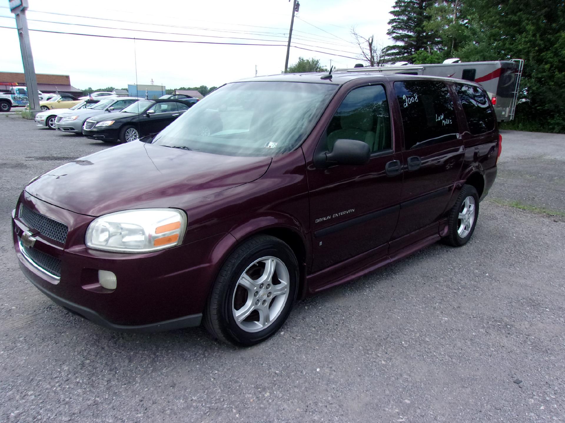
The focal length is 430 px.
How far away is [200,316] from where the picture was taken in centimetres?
255

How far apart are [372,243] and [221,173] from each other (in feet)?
4.98

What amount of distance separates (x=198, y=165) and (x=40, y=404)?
159 centimetres

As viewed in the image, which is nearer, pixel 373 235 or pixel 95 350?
pixel 95 350

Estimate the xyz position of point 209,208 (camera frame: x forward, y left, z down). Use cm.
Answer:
(244, 41, -2)

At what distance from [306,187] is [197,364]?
1320 millimetres

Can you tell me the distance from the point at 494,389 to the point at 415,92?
2.52 meters

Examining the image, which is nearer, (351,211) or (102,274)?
(102,274)

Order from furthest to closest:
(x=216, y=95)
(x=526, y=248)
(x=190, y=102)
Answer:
(x=190, y=102), (x=526, y=248), (x=216, y=95)

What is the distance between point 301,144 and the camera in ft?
9.71

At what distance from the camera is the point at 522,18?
57.9ft

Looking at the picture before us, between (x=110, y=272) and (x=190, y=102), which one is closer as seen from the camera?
(x=110, y=272)

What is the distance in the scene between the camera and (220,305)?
2.55 metres

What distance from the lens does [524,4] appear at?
17.7m

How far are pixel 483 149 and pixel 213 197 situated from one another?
11.4 ft

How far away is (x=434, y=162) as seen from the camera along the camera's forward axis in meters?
3.96

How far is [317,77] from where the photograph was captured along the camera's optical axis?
355 cm

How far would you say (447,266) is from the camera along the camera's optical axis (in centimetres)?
429

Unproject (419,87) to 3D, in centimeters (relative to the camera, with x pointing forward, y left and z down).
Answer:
(396, -125, -114)

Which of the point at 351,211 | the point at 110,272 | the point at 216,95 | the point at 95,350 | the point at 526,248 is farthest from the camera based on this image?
the point at 526,248

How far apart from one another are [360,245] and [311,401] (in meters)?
1.41

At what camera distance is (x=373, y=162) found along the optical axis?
3355 millimetres

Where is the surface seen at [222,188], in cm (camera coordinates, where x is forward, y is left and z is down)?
(256, 35, -14)
